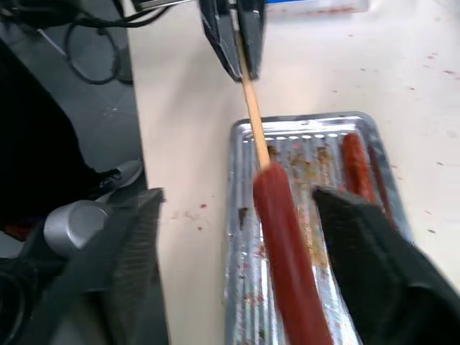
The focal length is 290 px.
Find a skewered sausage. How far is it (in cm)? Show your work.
Position in the image: (284, 237)
Endpoints: (269, 262), (306, 252)
Apparent span = sqrt((306 - 269)**2 + (262 - 252)**2) = 38 px
Physical span ~ 1.4 cm
Distance = focal length * physical span / apparent span = 290 * 1.4 / 38 = 10.7 cm
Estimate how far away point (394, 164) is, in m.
0.249
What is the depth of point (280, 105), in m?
0.313
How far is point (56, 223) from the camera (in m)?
0.378
